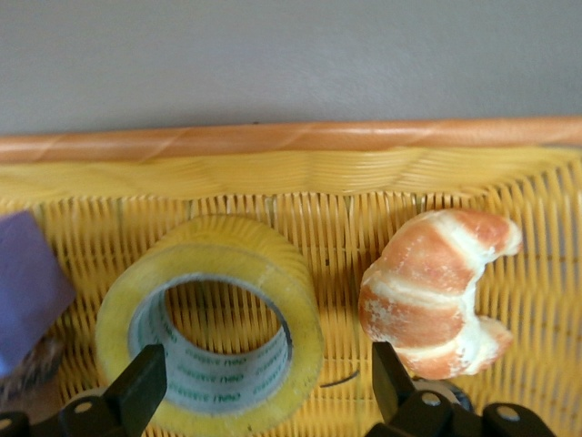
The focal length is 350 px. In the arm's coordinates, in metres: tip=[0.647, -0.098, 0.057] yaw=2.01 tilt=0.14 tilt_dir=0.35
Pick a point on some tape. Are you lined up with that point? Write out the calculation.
Tape: at (241, 393)
Spot straight below the gripper: (275, 296)
Offset right in the picture ≈ -0.018 m
Offset up in the picture ≈ -0.043 m
Picture right, in the arm's axes = (cos(yaw), sin(yaw)) = (cos(2.01), sin(2.01)) = (-0.425, 0.905)
Picture up, in the arm's axes = (-sin(yaw), cos(yaw)) = (-0.905, -0.425)
Move = offset right × picture right + offset up × picture up = -0.018 × (-0.425, 0.905) + (-0.043) × (-0.905, -0.425) = (0.047, 0.002) m
Goal = tip + move = (0.647, -0.098) + (0.047, 0.002) = (0.694, -0.096) m
Distance to move = √(0.047² + 0.002²) = 0.047 m
Lined up (within 0.02 m)? 0.047 ≥ 0.02, so no
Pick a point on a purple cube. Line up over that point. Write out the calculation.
Purple cube: at (37, 291)
Spot straight below the gripper: (275, 296)
Offset right in the picture ≈ -0.123 m
Offset up in the picture ≈ 0.018 m
Picture right, in the arm's axes = (cos(yaw), sin(yaw)) = (cos(2.01), sin(2.01)) = (-0.425, 0.905)
Picture up, in the arm's axes = (-sin(yaw), cos(yaw)) = (-0.905, -0.425)
Move = offset right × picture right + offset up × picture up = -0.123 × (-0.425, 0.905) + 0.018 × (-0.905, -0.425) = (0.036, -0.119) m
Goal = tip + move = (0.647, -0.098) + (0.036, -0.119) = (0.683, -0.217) m
Distance to move = √(0.036² + (-0.119)²) = 0.124 m
Already lined up (within 0.02 m)? 0.124 ≥ 0.02, so no
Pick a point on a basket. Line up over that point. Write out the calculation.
Basket: at (336, 186)
Spot straight below the gripper: (275, 296)
Offset right in the picture ≈ 0.034 m
Offset up in the picture ≈ 0.070 m
Picture right, in the arm's axes = (cos(yaw), sin(yaw)) = (cos(2.01), sin(2.01)) = (-0.425, 0.905)
Picture up, in the arm's axes = (-sin(yaw), cos(yaw)) = (-0.905, -0.425)
Move = offset right × picture right + offset up × picture up = 0.034 × (-0.425, 0.905) + 0.070 × (-0.905, -0.425) = (-0.078, 0.001) m
Goal = tip + move = (0.647, -0.098) + (-0.078, 0.001) = (0.569, -0.097) m
Distance to move = √((-0.078)² + 0.001²) = 0.078 m
Already lined up (within 0.02 m)? 0.078 ≥ 0.02, so no
